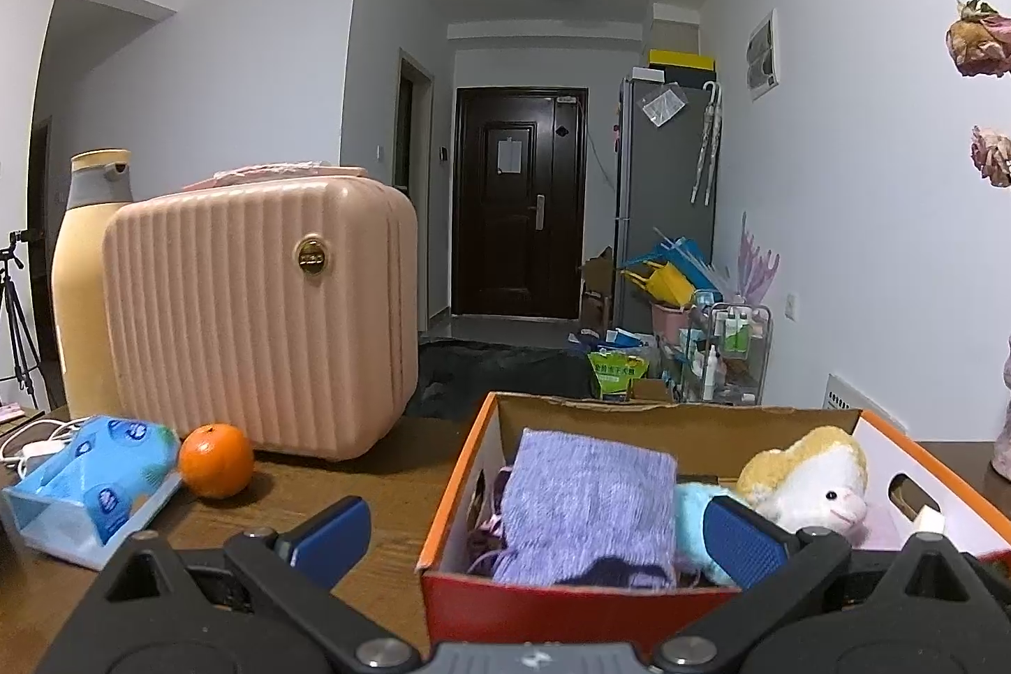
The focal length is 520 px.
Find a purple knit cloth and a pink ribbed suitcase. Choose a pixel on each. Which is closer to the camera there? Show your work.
Purple knit cloth: at (585, 506), depth ~ 23.2 cm
Pink ribbed suitcase: at (263, 307), depth ~ 37.0 cm
Compare the depths: 23.2 < 37.0
Closer to the camera: purple knit cloth
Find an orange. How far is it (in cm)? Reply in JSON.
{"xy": [217, 455], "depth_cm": 33.6}
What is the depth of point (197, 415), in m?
0.40
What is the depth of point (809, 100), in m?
1.43
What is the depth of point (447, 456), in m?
0.46
